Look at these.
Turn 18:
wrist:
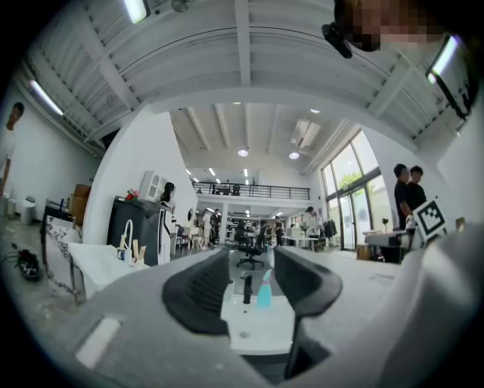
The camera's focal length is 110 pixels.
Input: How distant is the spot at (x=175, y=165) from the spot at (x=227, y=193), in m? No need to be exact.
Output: 3.7
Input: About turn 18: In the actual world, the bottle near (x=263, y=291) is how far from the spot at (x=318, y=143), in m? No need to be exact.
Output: 6.8
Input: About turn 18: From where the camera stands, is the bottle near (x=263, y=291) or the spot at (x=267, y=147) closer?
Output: bottle near (x=263, y=291)
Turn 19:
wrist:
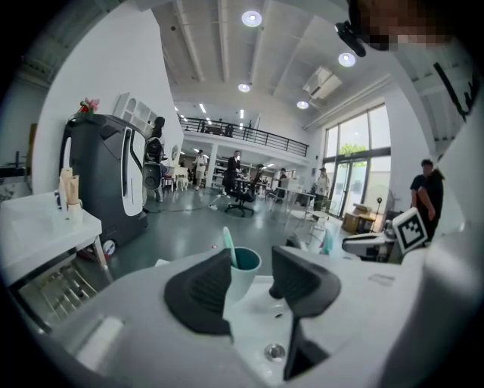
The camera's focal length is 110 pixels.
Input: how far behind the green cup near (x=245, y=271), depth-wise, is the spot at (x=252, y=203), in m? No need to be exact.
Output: 3.4
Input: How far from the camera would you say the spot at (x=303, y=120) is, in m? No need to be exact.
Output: 5.5
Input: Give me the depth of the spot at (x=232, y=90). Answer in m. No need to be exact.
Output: 4.7
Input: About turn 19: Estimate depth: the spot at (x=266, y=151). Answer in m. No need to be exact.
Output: 5.4
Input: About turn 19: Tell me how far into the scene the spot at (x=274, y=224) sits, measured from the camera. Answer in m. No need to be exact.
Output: 2.1
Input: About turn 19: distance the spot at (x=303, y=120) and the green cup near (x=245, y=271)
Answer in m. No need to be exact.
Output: 7.5
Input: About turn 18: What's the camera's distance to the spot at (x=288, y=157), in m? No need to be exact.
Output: 7.0
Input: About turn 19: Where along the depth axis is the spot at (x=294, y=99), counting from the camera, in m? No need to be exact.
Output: 4.8
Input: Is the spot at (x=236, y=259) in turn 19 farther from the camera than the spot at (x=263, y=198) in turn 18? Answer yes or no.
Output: No.
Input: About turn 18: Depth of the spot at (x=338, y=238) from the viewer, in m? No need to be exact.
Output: 4.0
